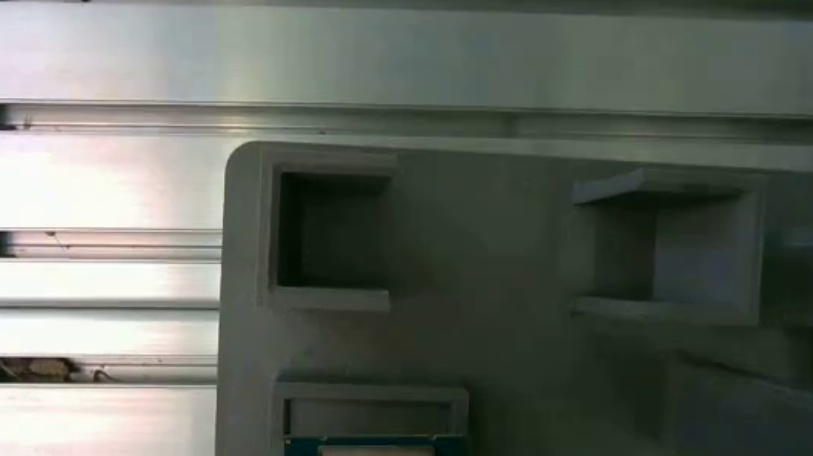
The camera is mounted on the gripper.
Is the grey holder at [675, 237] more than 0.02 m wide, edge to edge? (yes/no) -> yes
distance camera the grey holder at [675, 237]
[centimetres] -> 17.8
